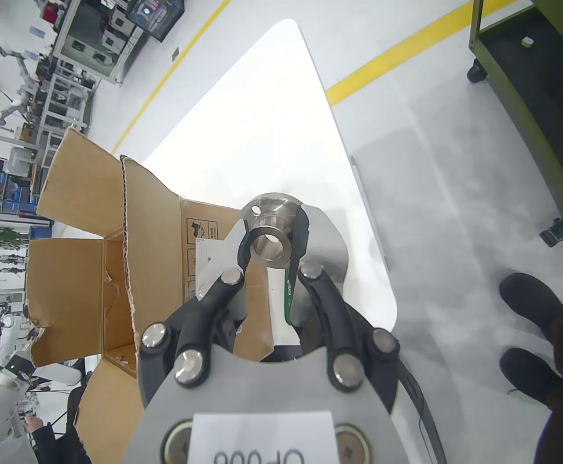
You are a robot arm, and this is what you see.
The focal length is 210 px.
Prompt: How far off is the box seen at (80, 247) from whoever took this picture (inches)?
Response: Its depth is about 17.1 in.

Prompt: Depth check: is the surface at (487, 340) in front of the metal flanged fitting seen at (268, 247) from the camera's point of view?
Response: no

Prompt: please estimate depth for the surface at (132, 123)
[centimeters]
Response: Roughly 259.5 cm from the viewpoint.

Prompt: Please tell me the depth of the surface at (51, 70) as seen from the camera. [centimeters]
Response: The depth is 341.9 cm.

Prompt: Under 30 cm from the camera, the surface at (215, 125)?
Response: no

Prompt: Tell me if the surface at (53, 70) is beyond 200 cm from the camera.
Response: yes

